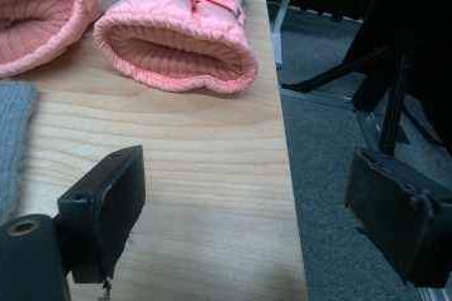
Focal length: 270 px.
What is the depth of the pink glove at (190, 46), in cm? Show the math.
True size ≈ 9.1 cm
Edge pixels: (99, 46), (249, 46)
Apparent size = 249 − 99 = 150 px
Depth = focal length × true size / apparent size = 270 × 9.1 / 150 = 16.4 cm
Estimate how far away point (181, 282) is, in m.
0.107
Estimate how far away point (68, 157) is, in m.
0.137
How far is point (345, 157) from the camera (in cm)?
104.0
